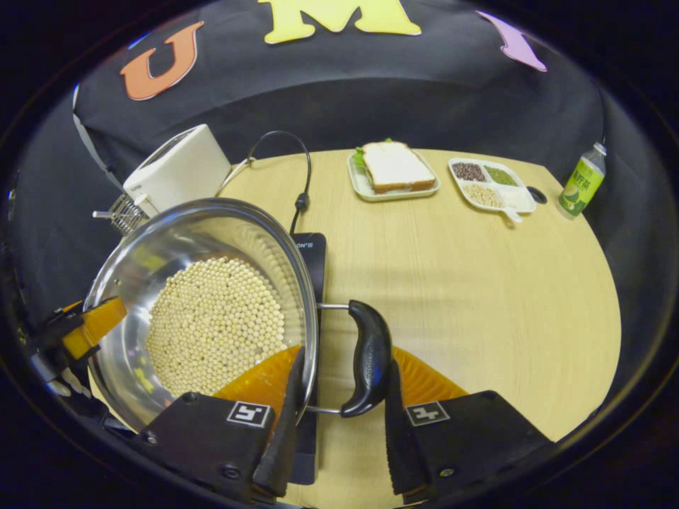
Length of the straight line joining point [482, 183] and the sandwich plate at [392, 170], in centimeters?
17.5 cm.

From where the camera sits, does point [225, 417] lie nearer than the sandwich plate at [392, 170]?
Yes.

What depth does the camera see point [286, 203] at, in centimeters?
38.2 cm.

i need the depth for point [482, 183]
Report lengths in centimeters.
34.3 cm.

which is deeper point [228, 195] or point [428, 269]
Point [228, 195].

